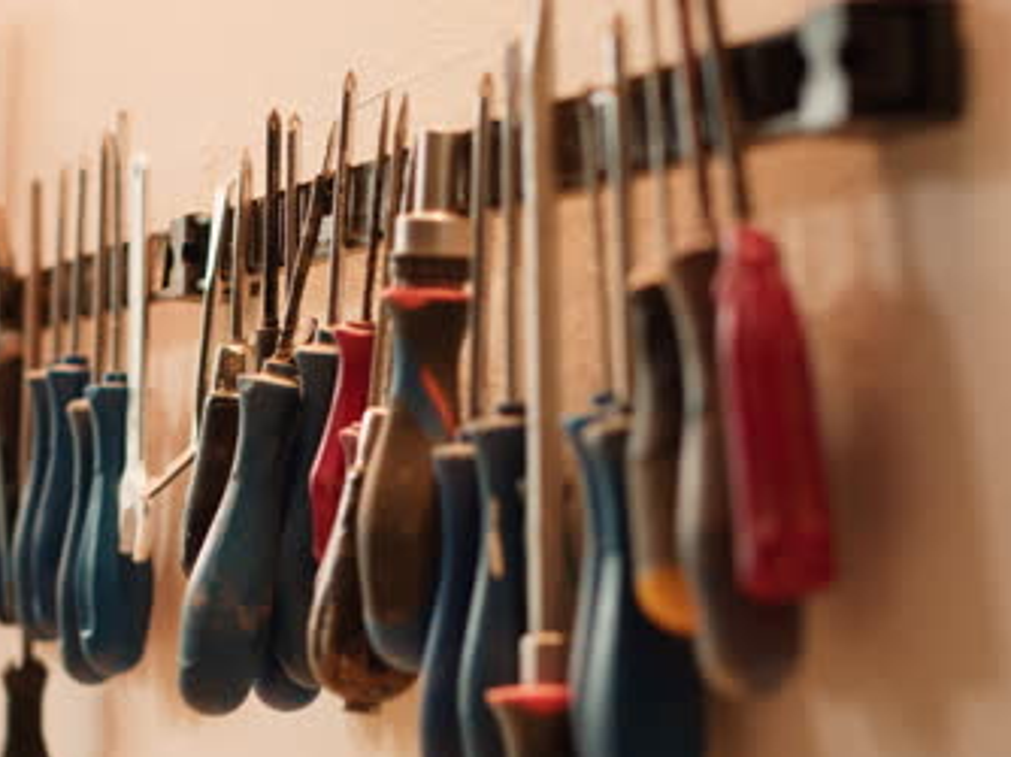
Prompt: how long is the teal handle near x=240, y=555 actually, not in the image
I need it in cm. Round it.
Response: That's around 11 cm.

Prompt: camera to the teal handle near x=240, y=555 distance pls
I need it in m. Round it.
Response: The depth is 0.74 m.

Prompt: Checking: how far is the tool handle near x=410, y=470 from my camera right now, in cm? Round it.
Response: Looks like 65 cm.

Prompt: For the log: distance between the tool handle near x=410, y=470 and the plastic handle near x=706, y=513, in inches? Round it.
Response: That's roughly 5 in.

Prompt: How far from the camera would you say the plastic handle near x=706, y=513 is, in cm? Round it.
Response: Roughly 54 cm from the viewpoint.

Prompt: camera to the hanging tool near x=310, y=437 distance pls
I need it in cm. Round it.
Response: Roughly 75 cm from the viewpoint.

